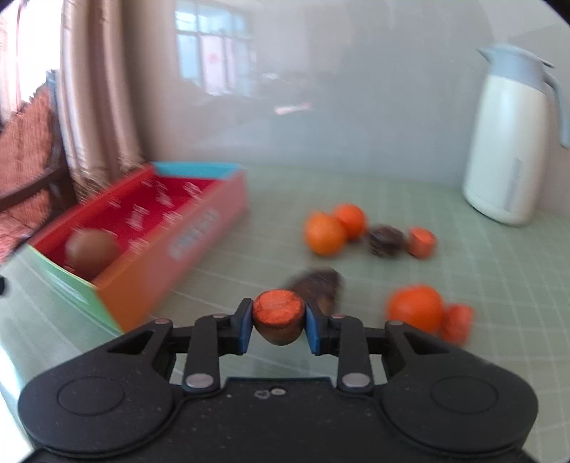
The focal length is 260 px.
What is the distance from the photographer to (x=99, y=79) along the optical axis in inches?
17.53

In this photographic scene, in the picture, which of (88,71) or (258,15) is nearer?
(258,15)

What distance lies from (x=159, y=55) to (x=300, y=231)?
554 mm

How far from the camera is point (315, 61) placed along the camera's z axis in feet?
1.27

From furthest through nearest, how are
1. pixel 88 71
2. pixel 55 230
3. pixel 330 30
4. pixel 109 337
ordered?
pixel 88 71 → pixel 330 30 → pixel 55 230 → pixel 109 337

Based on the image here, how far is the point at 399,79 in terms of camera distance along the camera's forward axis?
351 mm

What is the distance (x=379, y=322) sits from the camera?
18.7cm

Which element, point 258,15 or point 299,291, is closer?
point 299,291

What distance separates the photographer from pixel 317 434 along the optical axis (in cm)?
4.1

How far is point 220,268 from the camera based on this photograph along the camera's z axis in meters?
0.25

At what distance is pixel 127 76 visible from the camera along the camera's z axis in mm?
474

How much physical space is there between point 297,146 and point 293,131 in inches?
1.24

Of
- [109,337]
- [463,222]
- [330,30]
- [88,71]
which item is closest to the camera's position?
[109,337]

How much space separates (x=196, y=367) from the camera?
0.06 metres

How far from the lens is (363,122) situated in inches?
16.46

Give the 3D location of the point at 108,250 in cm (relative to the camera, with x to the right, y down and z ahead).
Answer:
(-17.2, 0.9, 22.7)

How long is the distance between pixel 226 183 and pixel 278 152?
257 mm

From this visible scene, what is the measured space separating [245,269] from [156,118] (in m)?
0.54

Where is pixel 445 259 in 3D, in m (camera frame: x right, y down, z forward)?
(0.175, 0.018, 0.241)

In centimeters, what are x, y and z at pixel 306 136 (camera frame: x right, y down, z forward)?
(5.1, -19.8, 47.0)

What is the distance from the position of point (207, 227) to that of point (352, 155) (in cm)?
31.7

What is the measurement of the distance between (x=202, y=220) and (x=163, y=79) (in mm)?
477

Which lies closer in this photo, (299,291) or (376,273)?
(299,291)
